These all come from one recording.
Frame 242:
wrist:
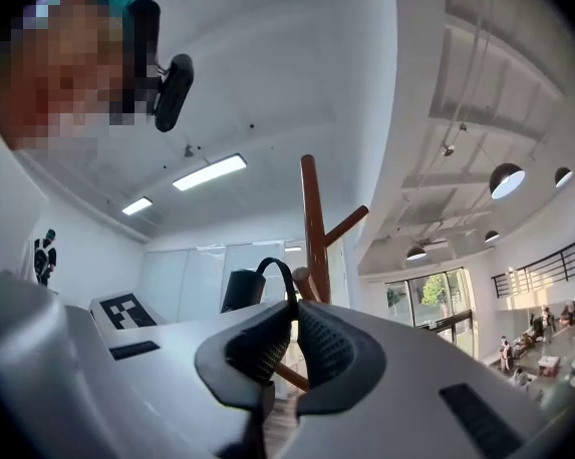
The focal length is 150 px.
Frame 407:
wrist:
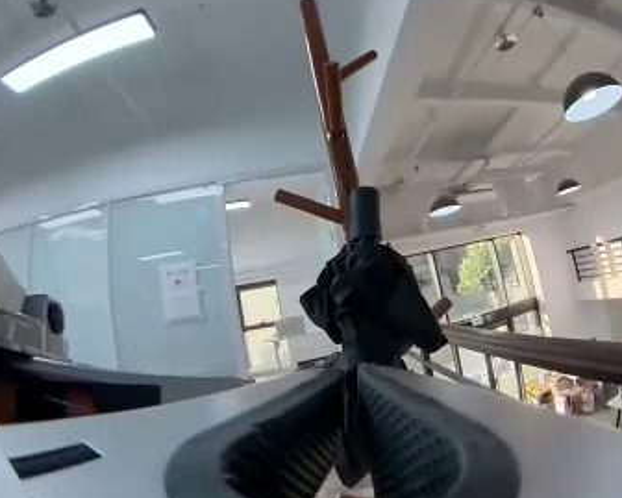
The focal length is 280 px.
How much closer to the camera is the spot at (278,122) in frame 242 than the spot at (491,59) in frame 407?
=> 0.45 metres.
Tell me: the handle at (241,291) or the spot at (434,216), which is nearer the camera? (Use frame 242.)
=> The handle at (241,291).
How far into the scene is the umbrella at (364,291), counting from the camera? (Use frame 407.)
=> Roughly 0.24 metres.
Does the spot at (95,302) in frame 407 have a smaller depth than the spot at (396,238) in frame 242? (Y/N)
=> Y.
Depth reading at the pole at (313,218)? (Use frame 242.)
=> Roughly 0.24 metres.
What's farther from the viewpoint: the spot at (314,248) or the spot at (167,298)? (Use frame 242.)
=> The spot at (167,298).
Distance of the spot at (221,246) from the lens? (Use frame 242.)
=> Roughly 2.94 metres.
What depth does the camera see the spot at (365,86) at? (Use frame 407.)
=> Roughly 1.53 metres.
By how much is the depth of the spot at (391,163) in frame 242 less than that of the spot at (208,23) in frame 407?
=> 1.15 metres.
